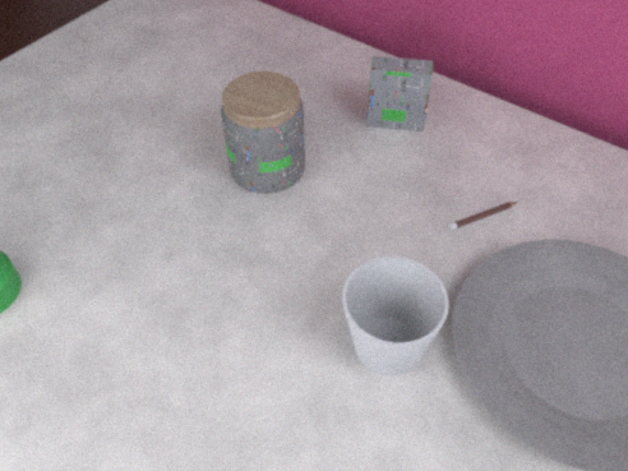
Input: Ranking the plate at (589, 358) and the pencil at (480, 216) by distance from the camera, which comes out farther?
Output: The pencil
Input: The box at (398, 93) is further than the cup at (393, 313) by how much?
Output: Approx. 13.4 centimeters
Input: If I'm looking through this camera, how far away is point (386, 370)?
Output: Approx. 56.1 centimeters
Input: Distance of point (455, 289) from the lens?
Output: Approx. 63.1 centimeters
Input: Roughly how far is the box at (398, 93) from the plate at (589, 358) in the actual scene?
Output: Approx. 35.5 centimeters
